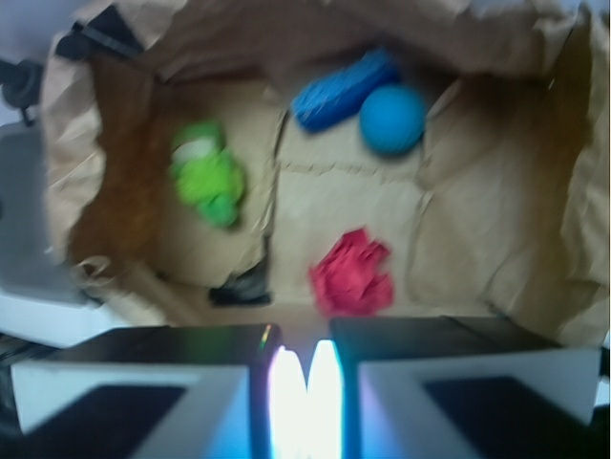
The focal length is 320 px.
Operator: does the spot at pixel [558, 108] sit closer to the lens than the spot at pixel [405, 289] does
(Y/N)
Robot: Y.
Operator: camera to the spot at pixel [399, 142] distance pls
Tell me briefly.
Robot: About 18.5 cm.
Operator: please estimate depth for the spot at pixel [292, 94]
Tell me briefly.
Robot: The spot at pixel [292, 94] sits about 22.4 cm away.
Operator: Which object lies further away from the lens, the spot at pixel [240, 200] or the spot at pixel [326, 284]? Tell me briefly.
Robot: I think the spot at pixel [240, 200].
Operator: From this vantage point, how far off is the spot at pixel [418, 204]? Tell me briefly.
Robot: That's 21.5 cm.
